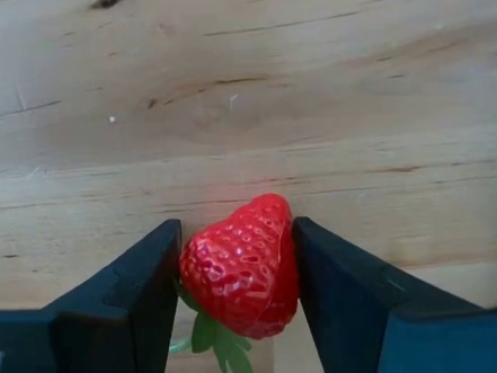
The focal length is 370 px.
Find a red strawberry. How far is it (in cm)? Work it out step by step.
Location: (239, 272)
Edges: (232, 214), (245, 336)
Size in the image = √((245 - 232)² + (336 - 214)²) = 123 px
Actual size ≈ 3.0 cm
Depth = focal length · actual size / size in the image = 370 · 3.0 / 123 = 9.0 cm
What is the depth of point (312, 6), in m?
0.08
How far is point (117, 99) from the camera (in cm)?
9.1
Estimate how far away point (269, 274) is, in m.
0.09
